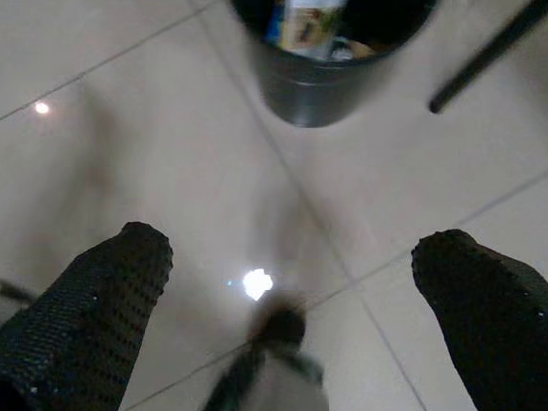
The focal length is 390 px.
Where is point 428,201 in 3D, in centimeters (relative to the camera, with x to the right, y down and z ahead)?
(25.4, -0.8, 64.9)

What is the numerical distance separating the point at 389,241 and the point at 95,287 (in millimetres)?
618

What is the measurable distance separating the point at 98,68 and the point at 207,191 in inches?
12.19

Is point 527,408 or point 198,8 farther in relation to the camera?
point 198,8

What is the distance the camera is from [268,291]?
0.640 meters

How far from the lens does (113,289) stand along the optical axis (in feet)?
0.235

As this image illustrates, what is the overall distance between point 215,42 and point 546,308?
715mm

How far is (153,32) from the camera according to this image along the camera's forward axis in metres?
0.705

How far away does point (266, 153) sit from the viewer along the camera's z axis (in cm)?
66.8

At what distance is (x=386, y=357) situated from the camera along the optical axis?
2.038 ft

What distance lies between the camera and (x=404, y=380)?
61.6 cm

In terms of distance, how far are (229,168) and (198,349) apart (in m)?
0.302

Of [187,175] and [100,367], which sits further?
[187,175]

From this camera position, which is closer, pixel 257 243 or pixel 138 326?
pixel 138 326

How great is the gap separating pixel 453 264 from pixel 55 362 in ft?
0.260

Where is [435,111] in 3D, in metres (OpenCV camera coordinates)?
(0.270, -0.158, 0.659)

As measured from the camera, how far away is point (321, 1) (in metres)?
0.542

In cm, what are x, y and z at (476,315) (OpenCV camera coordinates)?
(4.1, 2.2, 8.0)

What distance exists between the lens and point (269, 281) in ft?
2.106

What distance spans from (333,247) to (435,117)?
278mm

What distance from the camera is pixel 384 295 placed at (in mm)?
633
